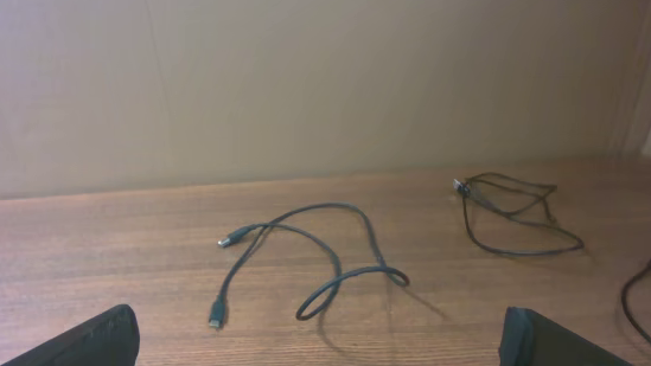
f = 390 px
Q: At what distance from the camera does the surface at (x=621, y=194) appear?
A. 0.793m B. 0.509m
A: B
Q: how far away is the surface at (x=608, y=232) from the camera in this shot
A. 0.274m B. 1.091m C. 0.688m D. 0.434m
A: D
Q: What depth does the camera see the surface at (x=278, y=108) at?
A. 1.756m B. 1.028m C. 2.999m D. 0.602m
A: D
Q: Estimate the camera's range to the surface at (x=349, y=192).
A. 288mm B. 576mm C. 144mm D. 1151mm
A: B
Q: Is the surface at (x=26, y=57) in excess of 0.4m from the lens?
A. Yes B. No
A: A
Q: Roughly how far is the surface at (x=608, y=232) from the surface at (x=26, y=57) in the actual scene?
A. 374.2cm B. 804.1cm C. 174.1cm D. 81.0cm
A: D
